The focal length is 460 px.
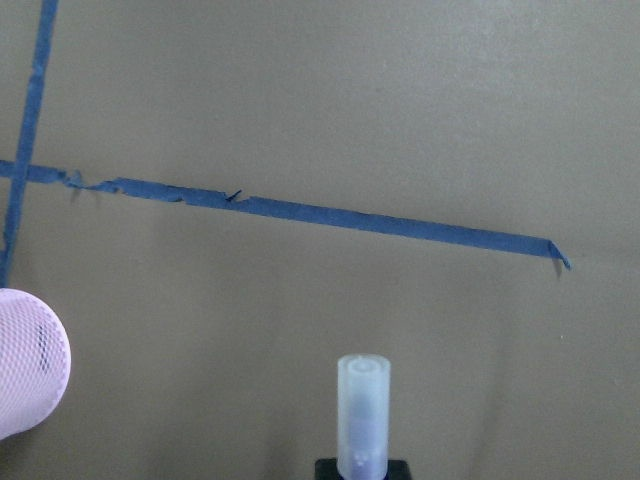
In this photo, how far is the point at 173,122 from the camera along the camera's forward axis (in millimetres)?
271

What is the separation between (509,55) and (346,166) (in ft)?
0.36

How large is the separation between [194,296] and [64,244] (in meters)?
0.08

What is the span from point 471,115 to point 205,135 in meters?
0.15

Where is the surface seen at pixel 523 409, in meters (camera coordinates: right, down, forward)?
(0.108, 0.092, 0.247)

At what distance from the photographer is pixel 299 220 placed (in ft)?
0.86

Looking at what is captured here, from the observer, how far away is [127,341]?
0.867 ft

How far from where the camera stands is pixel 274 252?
262 millimetres

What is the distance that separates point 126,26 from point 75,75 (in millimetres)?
42

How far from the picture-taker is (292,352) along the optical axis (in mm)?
257

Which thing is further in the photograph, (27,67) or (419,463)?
(27,67)

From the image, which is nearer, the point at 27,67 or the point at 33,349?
the point at 33,349

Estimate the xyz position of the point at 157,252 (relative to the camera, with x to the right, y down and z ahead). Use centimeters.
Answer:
(-9.4, 0.8, 26.6)

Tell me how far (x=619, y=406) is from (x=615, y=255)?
80 mm

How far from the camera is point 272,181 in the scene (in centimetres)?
26.4

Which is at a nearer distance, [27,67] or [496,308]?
[496,308]

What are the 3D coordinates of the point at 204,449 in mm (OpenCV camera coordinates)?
(-65, 118, 257)

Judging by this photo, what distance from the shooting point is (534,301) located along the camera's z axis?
25.1 centimetres

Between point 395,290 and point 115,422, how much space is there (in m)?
0.17

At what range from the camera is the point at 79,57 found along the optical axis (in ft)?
0.91

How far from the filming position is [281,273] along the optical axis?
0.856ft
